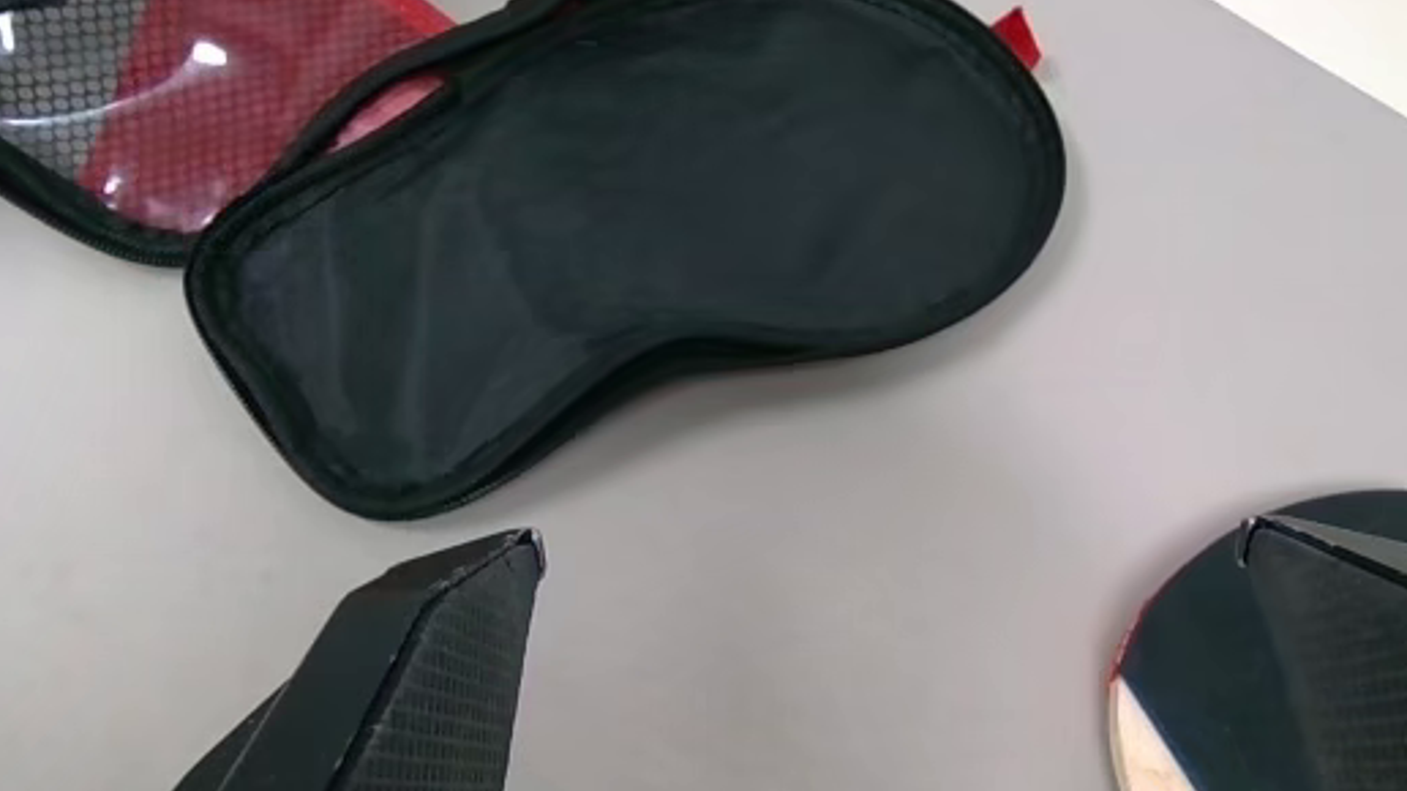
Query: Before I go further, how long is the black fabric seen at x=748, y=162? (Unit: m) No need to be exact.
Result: 0.27 m
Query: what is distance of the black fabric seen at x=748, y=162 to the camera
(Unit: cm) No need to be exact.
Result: 35 cm
